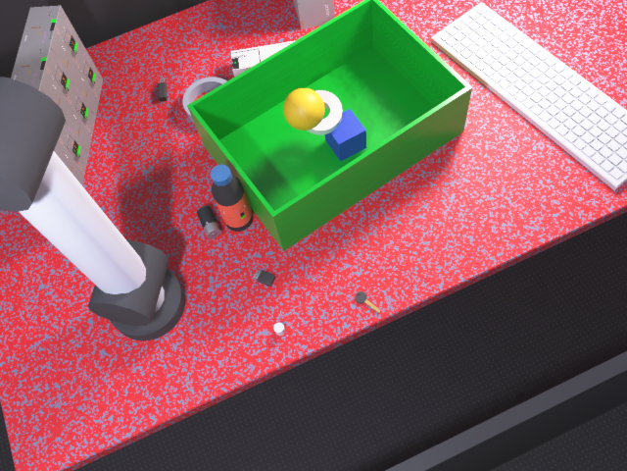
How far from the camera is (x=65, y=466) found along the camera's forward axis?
3.122 feet

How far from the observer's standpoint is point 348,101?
1193 mm

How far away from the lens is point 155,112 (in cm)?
122.6

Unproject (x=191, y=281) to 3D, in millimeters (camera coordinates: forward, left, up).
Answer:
(1065, 198, -74)

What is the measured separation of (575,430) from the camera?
1.548 meters

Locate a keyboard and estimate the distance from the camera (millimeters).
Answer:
(541, 90), 1148 millimeters

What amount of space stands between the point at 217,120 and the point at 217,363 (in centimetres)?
41.8

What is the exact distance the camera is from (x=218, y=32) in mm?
1301

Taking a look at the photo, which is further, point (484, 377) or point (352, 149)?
point (484, 377)

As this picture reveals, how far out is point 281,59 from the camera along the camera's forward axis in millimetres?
1118

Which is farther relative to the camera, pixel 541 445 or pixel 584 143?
pixel 541 445

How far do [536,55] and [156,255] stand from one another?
2.486 ft

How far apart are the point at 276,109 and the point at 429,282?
429mm

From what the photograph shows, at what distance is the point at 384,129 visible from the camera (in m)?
1.159

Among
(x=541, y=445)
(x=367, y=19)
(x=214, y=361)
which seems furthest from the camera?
(x=541, y=445)

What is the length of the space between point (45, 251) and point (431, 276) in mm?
647

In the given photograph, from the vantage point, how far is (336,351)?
5.527ft

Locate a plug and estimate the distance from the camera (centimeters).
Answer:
(265, 278), 104.7 centimeters

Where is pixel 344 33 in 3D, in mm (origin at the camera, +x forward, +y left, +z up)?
(1167, -55, 358)
